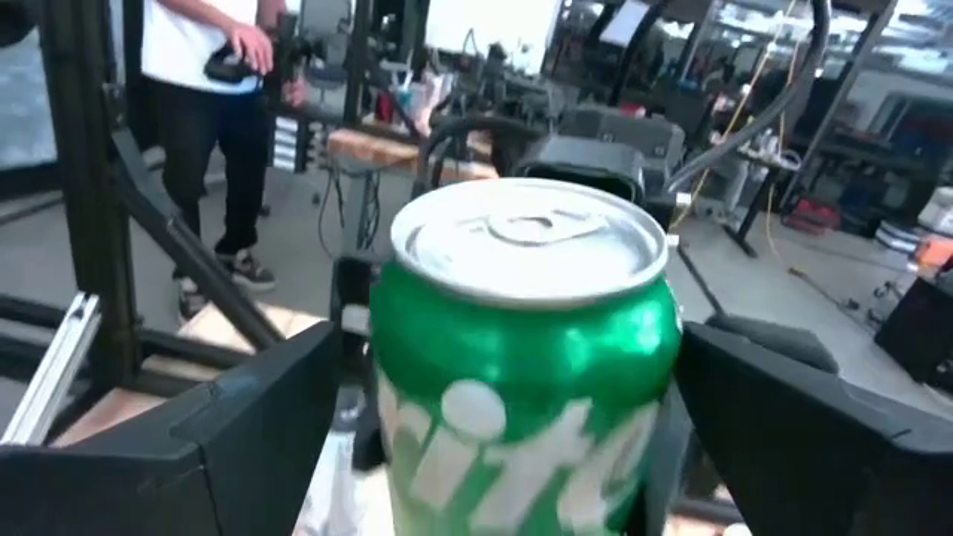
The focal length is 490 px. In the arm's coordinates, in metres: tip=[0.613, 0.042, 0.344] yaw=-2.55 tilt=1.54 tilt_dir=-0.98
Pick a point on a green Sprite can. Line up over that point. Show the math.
Green Sprite can: pixel (521, 372)
Spot straight below the gripper: (520, 345)
Offset right in the picture: about -0.005 m
Offset up in the picture: about -0.027 m
Picture right, in the arm's axes = (cos(yaw), sin(yaw)) = (cos(-2.55), sin(-2.55)) = (-0.830, -0.558)
Picture up, in the arm's axes = (-sin(yaw), cos(yaw)) = (0.558, -0.830)
Move = offset right * picture right + offset up * picture up = -0.005 * (-0.830, -0.558) + (-0.027) * (0.558, -0.830) = (-0.011, 0.025) m
Target = tip + move = (0.613, 0.042) + (-0.011, 0.025) = (0.602, 0.067) m
Length of the move = sqrt((-0.011)^2 + 0.025^2) = 0.027 m
Already lined up (within 0.02 m)? 0.027 >= 0.02, so no
